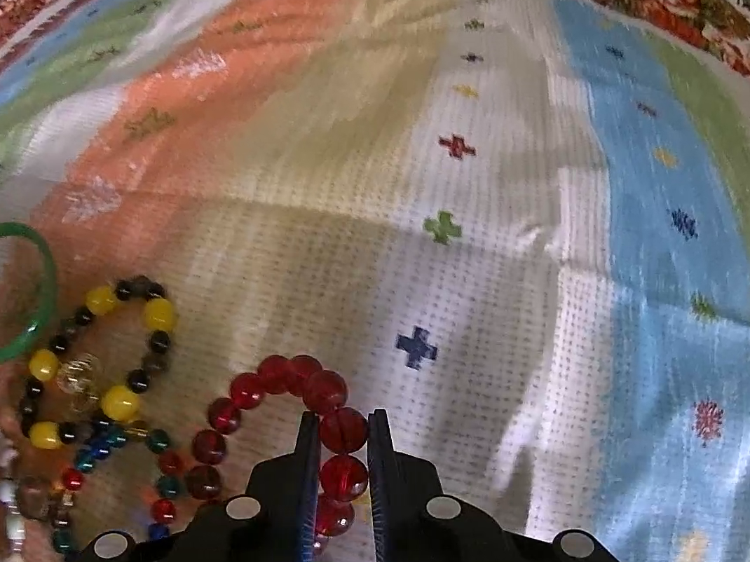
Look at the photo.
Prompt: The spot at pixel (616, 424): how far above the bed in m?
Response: About 0.000 metres.

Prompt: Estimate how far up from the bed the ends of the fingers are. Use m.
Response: About 0.018 metres.

